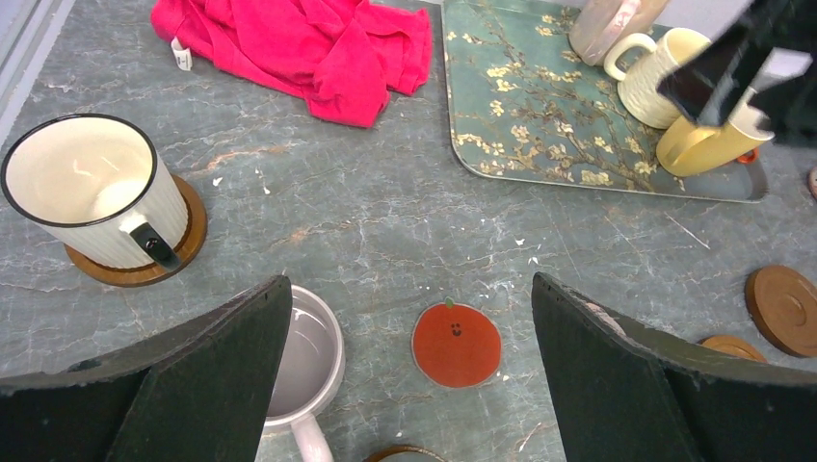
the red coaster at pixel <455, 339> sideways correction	Right by 4.0cm
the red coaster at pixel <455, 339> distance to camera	39.1cm
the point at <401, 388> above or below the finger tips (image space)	Below
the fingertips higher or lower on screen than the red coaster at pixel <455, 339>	Higher
